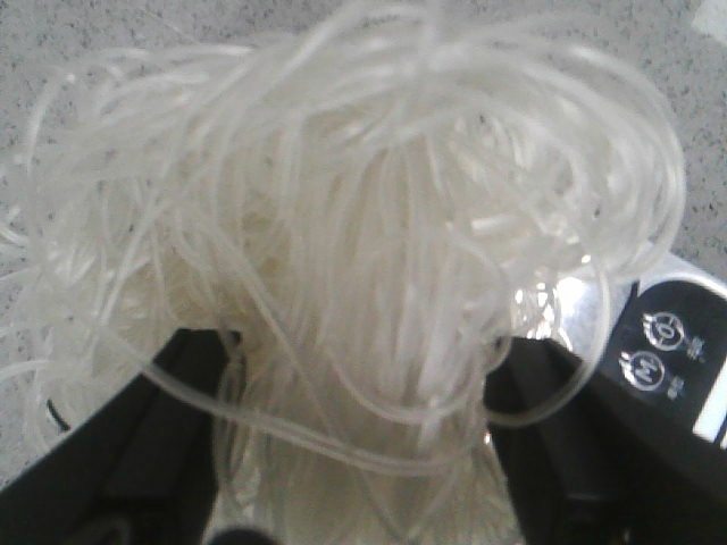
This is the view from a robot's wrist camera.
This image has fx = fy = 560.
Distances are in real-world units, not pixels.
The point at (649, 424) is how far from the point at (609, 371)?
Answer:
11 cm
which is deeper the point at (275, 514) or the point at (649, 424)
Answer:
The point at (275, 514)
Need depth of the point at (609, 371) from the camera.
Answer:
18 cm
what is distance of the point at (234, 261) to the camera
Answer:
11 cm
